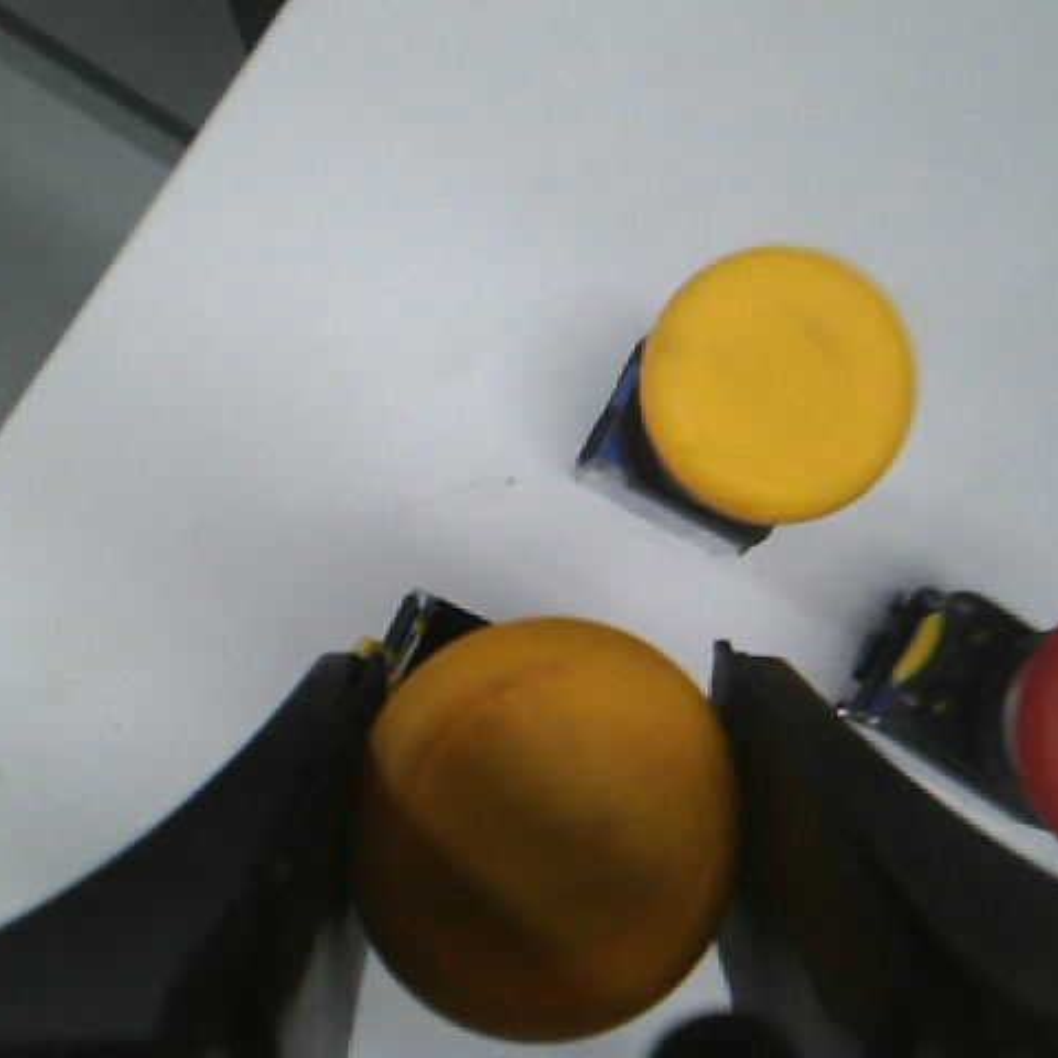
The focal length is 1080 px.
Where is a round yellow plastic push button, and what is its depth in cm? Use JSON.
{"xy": [776, 384], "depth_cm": 14.8}
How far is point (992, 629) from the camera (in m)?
0.183
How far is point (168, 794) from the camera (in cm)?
20.7
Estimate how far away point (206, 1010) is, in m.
0.063
